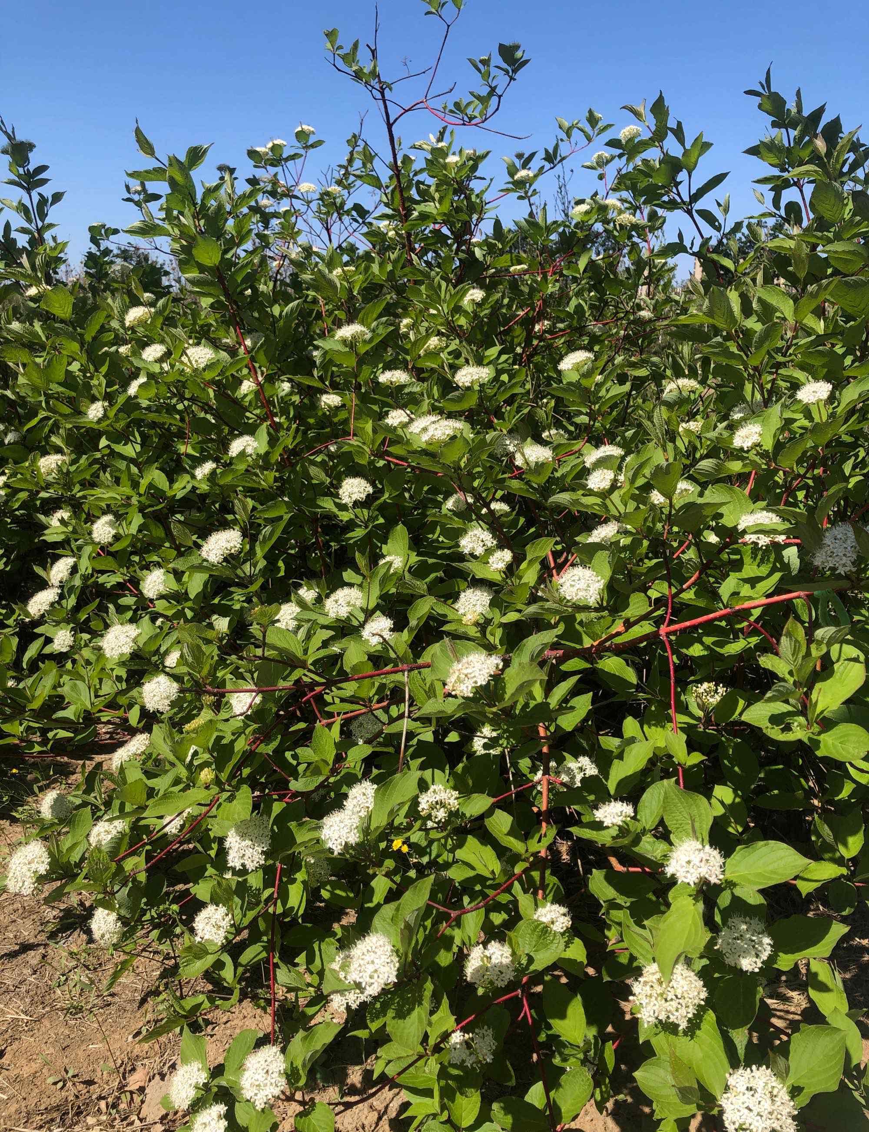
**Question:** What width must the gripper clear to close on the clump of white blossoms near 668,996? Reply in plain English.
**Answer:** My estimate is 5.2 cm.

